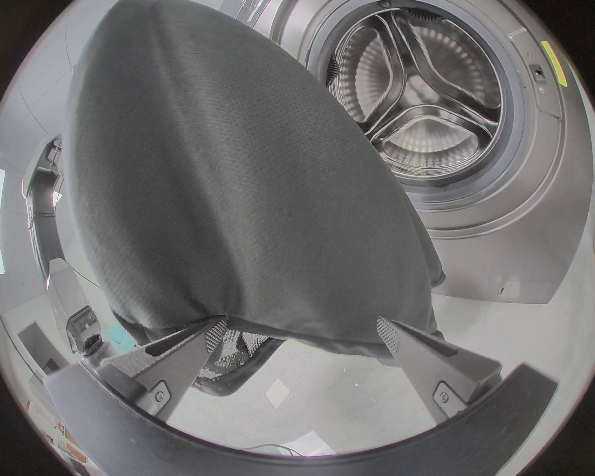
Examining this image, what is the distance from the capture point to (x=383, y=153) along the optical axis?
0.457 meters

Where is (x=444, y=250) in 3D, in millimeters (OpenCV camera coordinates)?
(287, 26, 247)

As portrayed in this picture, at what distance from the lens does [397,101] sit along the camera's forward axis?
12.20 inches

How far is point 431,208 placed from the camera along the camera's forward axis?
0.223 meters

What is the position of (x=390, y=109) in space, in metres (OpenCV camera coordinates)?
(0.261, -0.361, 0.340)

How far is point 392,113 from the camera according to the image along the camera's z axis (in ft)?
1.135

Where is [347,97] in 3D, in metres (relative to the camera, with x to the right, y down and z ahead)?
(0.154, -0.436, 0.392)

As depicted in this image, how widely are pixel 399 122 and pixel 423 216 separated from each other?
12.53 inches

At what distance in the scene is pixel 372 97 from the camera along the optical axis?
0.348 meters

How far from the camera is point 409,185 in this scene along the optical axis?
0.870 feet

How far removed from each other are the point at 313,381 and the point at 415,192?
57.0 centimetres

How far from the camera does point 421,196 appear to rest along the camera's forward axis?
22.4 cm

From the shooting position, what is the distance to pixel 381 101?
13.39 inches

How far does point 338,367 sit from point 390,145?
0.694m

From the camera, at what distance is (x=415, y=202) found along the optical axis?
236 millimetres
